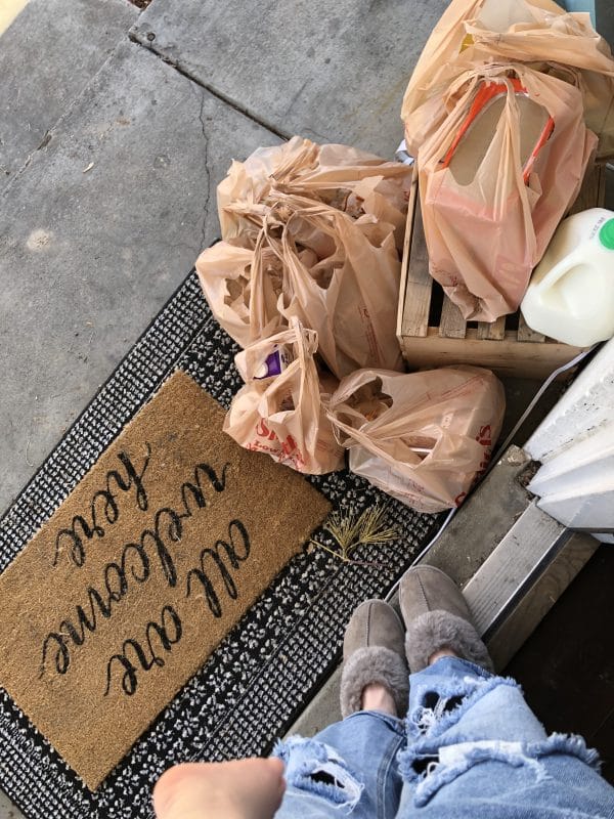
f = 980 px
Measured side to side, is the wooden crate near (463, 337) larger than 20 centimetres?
Yes

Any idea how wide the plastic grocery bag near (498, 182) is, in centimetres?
27.5 centimetres

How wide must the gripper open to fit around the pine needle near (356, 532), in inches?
4.6 inches

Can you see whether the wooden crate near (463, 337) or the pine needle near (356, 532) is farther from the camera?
The pine needle

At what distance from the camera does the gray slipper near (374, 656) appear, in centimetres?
191.9 centimetres

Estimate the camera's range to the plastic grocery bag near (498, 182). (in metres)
1.640 metres

